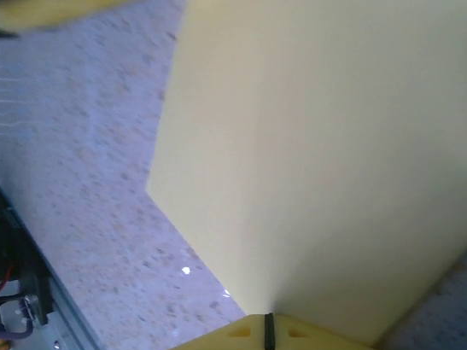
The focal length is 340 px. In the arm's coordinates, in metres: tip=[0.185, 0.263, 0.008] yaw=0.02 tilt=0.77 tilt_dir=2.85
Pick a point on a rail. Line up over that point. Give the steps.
Rail: at (72, 335)
Where the gripper would land: (278, 326)
Gap right in the image ≈ -0.227 m
Gap up in the image ≈ -0.110 m
Image right, in the arm's axes = (cos(yaw), sin(yaw)) = (cos(0.02), sin(0.02)) = (1.000, 0.020)
Image up, in the arm's axes = (-sin(yaw), cos(yaw)) = (-0.020, 1.000)
Move = gap right · image right + gap up · image up = -0.227 · (1.000, 0.020) + (-0.110) · (-0.020, 1.000) = (-0.225, -0.115) m
New position = tip + move = (0.185, 0.263) + (-0.225, -0.115) = (-0.040, 0.148) m
Distance to move = √((-0.225)² + (-0.115)²) = 0.253 m
Lined up before the move (within 0.02 m)? 0.253 ≥ 0.02, so no
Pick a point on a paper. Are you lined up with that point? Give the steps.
Paper: at (349, 145)
Where the gripper would land: (278, 326)
Gap right in the image ≈ 0.021 m
Gap up in the image ≈ 0.052 m
Image right, in the arm's axes = (cos(yaw), sin(yaw)) = (cos(0.02), sin(0.02)) = (1.000, 0.020)
Image up, in the arm's axes = (-sin(yaw), cos(yaw)) = (-0.020, 1.000)
Move = gap right · image right + gap up · image up = 0.021 · (1.000, 0.020) + 0.052 · (-0.020, 1.000) = (0.020, 0.052) m
New position = tip + move = (0.185, 0.263) + (0.020, 0.052) = (0.205, 0.315) m
Distance to move = √(0.020² + 0.052²) = 0.056 m
Lined up (within 0.02 m)? 0.056 ≥ 0.02, so no
